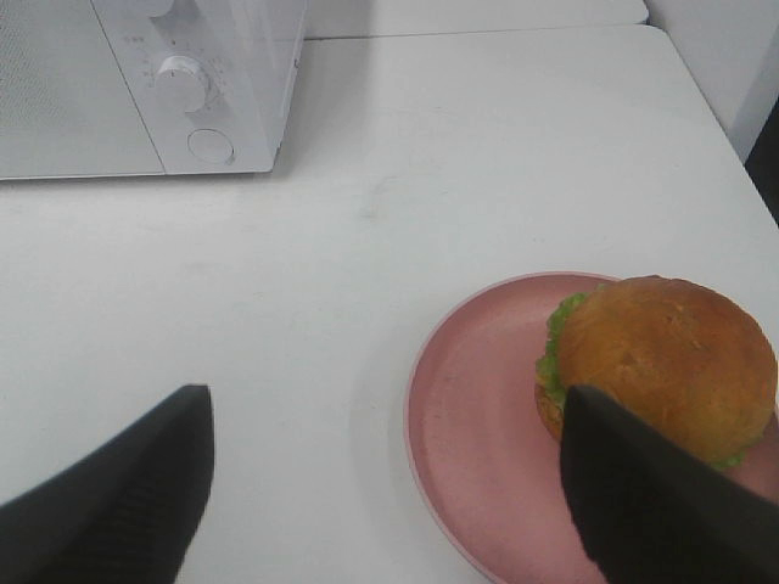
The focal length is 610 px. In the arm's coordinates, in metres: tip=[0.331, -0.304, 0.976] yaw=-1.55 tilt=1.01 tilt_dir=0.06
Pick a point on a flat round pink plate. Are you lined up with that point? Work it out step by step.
Flat round pink plate: at (475, 414)
Where the gripper would land if it went straight down: below the picture
Offset right in the picture ≈ 0.045 m
Offset up in the picture ≈ 0.109 m
Picture right, in the arm's axes = (cos(yaw), sin(yaw)) = (cos(-1.55), sin(-1.55)) = (0.021, -1.000)
Picture up, in the arm's axes = (-sin(yaw), cos(yaw)) = (1.000, 0.021)
Move = offset right · picture right + offset up · picture up = 0.045 · (0.021, -1.000) + 0.109 · (1.000, 0.021) = (0.110, -0.043) m
Goal = tip + move = (0.331, -0.304) + (0.110, -0.043) = (0.441, -0.347) m
Distance to move = √(0.110² + (-0.043)²) = 0.118 m
Lined up (within 0.02 m)? 0.118 ≥ 0.02, so no
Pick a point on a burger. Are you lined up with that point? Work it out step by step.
Burger: at (666, 360)
Where the gripper would land if it went straight down: below the picture
Offset right in the picture ≈ 0.125 m
Offset up in the picture ≈ 0.090 m
Picture right, in the arm's axes = (cos(yaw), sin(yaw)) = (cos(-1.55), sin(-1.55)) = (0.021, -1.000)
Picture up, in the arm's axes = (-sin(yaw), cos(yaw)) = (1.000, 0.021)
Move = offset right · picture right + offset up · picture up = 0.125 · (0.021, -1.000) + 0.090 · (1.000, 0.021) = (0.093, -0.123) m
Goal = tip + move = (0.331, -0.304) + (0.093, -0.123) = (0.424, -0.427) m
Distance to move = √(0.093² + (-0.123)²) = 0.154 m
Lined up (within 0.02 m)? 0.154 ≥ 0.02, so no
